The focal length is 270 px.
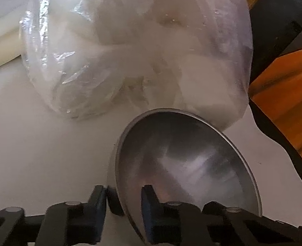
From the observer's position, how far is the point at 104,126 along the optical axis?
0.229 m

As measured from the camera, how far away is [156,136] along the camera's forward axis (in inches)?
7.66

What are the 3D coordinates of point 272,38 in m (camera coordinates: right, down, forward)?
(0.263, -0.178, 0.522)

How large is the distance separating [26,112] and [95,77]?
2.40 inches

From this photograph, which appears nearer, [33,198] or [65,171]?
[33,198]

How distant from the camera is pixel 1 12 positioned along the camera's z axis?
0.184 metres

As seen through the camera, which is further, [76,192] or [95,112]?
[95,112]

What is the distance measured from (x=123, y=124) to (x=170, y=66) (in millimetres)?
73

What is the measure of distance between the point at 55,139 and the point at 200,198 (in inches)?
4.70

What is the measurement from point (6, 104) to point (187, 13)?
0.479 ft

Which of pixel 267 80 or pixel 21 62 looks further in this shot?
pixel 267 80

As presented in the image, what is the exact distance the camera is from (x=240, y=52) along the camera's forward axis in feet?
0.614

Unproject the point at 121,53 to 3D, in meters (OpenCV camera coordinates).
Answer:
(-0.019, -0.048, 0.181)

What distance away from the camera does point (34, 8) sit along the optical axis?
15.5 cm

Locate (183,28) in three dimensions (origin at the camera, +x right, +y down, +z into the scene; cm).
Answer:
(2.3, -6.3, 17.4)

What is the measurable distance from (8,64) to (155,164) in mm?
145

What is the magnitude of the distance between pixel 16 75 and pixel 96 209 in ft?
0.495

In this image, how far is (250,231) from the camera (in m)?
0.078

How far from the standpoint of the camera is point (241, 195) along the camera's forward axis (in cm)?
19.8

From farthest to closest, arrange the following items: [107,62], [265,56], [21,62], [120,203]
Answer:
[265,56]
[21,62]
[107,62]
[120,203]

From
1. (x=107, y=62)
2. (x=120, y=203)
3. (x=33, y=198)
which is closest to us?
(x=120, y=203)

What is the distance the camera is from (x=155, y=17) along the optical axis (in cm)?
16.6

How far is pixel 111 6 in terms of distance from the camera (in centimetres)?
14.6
